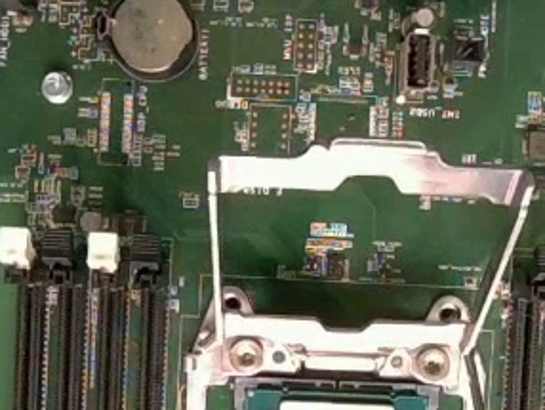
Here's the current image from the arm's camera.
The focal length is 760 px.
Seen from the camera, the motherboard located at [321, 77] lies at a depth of 0.196 meters.
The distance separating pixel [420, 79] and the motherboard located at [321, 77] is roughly 0.027 meters.
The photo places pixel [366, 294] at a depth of 0.193 meters.
